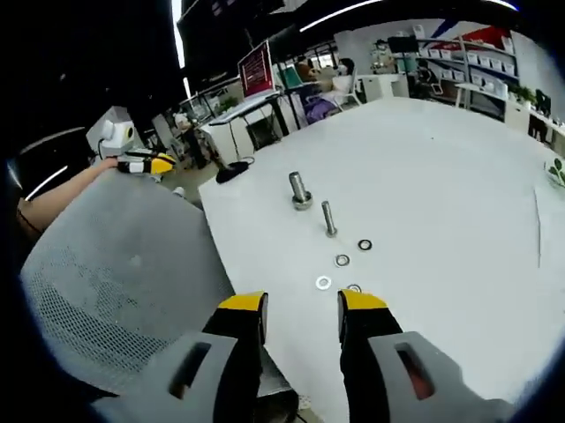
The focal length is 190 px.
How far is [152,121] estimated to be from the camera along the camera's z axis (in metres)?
3.405

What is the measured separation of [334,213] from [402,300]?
17.6cm

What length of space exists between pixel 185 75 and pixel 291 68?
402.8 centimetres

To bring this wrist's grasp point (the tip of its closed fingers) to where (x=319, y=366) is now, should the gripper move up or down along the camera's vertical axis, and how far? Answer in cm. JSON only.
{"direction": "down", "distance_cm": 10.4}

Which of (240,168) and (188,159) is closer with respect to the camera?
(240,168)

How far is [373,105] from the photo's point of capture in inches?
30.81

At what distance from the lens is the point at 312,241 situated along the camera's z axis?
10.66 inches

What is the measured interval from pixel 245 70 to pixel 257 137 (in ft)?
6.603

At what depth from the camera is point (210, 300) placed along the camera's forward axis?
24.7cm

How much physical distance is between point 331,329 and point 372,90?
3.982m

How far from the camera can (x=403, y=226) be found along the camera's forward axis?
0.237 metres

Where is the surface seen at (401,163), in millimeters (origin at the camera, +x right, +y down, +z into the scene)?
(233, -103, 353)

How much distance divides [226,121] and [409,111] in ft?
2.463

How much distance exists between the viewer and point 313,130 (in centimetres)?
66.1

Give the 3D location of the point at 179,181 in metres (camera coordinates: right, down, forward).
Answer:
(-2.573, -0.649, 3.549)

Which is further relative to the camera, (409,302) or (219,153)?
(219,153)

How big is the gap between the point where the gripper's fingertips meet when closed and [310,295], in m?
0.094

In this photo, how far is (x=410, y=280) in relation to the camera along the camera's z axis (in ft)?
0.584

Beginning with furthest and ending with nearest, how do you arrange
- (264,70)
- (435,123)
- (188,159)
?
1. (188,159)
2. (264,70)
3. (435,123)

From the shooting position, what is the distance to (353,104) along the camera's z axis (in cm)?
204.8

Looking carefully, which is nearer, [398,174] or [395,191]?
[395,191]

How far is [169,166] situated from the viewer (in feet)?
1.043

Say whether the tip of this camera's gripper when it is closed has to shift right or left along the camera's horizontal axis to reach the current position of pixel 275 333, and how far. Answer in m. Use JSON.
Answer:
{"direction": "left", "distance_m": 0.033}

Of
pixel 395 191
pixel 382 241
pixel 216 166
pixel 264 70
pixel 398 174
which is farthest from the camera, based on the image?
pixel 216 166

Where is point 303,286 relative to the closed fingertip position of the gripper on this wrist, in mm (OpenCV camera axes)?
(-1, 41, 91)

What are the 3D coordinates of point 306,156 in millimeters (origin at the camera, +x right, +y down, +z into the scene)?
(32, -148, 496)

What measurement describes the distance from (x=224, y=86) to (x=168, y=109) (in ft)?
5.685
